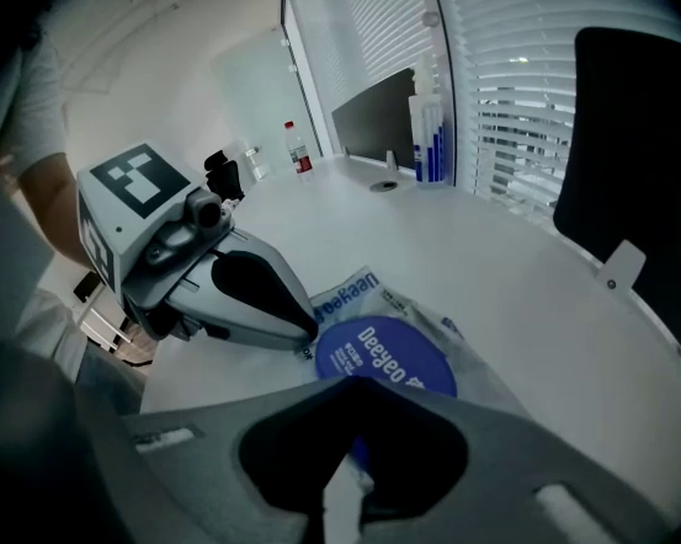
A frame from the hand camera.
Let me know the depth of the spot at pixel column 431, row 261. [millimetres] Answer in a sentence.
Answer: Relative to the camera, the spot at pixel column 431, row 261 sits at a depth of 192 millimetres.
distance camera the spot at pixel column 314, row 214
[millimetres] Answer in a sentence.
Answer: The depth of the spot at pixel column 314, row 214 is 378 millimetres.
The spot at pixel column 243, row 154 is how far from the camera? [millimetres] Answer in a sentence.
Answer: The z-distance from the camera to the spot at pixel column 243, row 154 is 1840 millimetres.
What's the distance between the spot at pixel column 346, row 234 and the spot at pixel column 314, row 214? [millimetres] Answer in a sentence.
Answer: The actual distance between the spot at pixel column 346, row 234 and the spot at pixel column 314, row 214 is close to 129 millimetres.
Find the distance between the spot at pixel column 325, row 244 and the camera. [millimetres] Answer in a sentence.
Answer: The distance from the camera to the spot at pixel column 325, row 244 is 278 millimetres.
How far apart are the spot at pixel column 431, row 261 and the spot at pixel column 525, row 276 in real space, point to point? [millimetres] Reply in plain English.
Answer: Straight-line distance, the spot at pixel column 431, row 261 to the spot at pixel column 525, row 276: 101 millimetres.
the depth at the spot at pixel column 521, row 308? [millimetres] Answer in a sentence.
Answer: The spot at pixel column 521, row 308 lies at roughly 116 millimetres from the camera.
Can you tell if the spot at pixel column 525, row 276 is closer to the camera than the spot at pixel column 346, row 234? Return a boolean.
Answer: true
